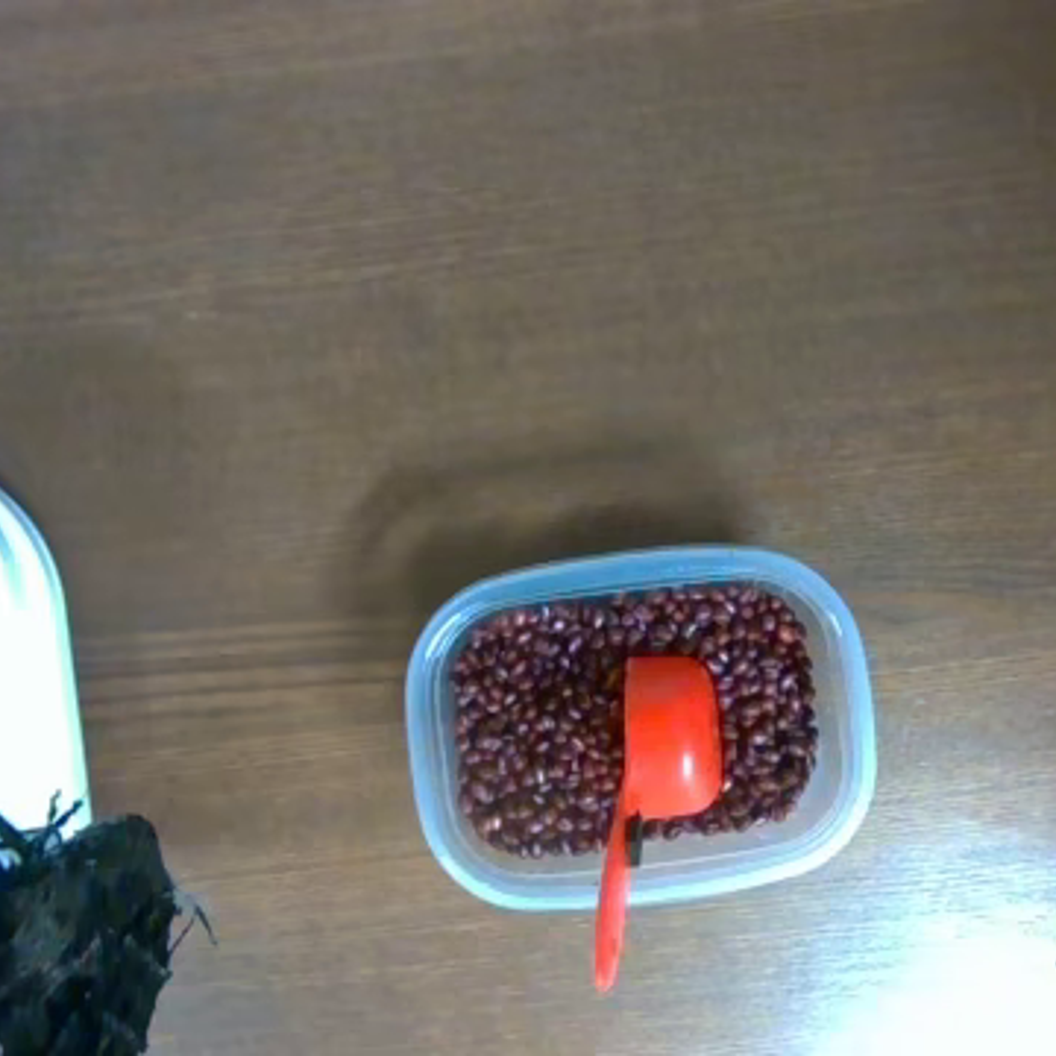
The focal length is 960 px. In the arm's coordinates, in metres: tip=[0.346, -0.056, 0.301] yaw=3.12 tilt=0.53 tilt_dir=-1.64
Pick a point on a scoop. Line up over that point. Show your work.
Scoop: at (673, 708)
Where the gripper would land: (615, 692)
Offset right in the image ≈ 0.020 m
Offset up in the image ≈ -0.005 m
Image right, in the arm's axes = (cos(yaw), sin(yaw)) = (cos(3.12), sin(3.12)) = (-1.000, 0.022)
Image up, in the arm's axes = (-sin(yaw), cos(yaw)) = (-0.022, -1.000)
Move = offset right · image right + offset up · image up = 0.020 · (-1.000, 0.022) + (-0.005) · (-0.022, -1.000) = (-0.020, 0.005) m
Target = tip + move = (0.346, -0.056) + (-0.020, 0.005) = (0.326, -0.051) m
Length of the move = √((-0.020)² + 0.005²) = 0.021 m
Lined up before the move (within 0.02 m)? 0.021 ≥ 0.02, so no
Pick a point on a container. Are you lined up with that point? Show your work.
Container: at (696, 866)
Where the gripper would land: (615, 692)
Offset right in the image ≈ 0.029 m
Offset up in the image ≈ -0.059 m
Image right, in the arm's axes = (cos(yaw), sin(yaw)) = (cos(3.12), sin(3.12)) = (-1.000, 0.022)
Image up, in the arm's axes = (-sin(yaw), cos(yaw)) = (-0.022, -1.000)
Move = offset right · image right + offset up · image up = 0.029 · (-1.000, 0.022) + (-0.059) · (-0.022, -1.000) = (-0.028, 0.060) m
Target = tip + move = (0.346, -0.056) + (-0.028, 0.060) = (0.318, 0.004) m
Length of the move = √((-0.028)² + 0.060²) = 0.066 m
Lined up (within 0.02 m)? 0.066 ≥ 0.02, so no
